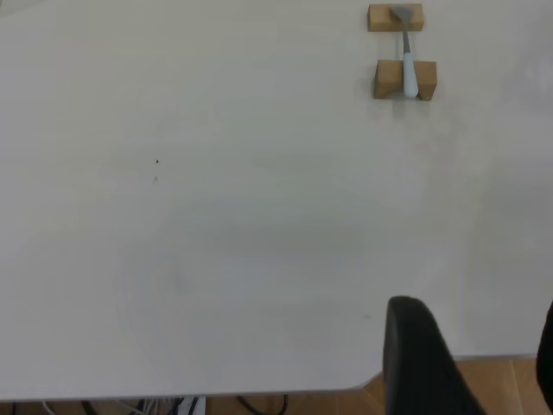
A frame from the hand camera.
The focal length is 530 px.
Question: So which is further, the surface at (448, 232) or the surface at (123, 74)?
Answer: The surface at (123, 74)

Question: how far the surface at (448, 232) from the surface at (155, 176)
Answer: ~300 mm

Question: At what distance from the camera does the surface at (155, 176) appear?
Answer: ~553 mm

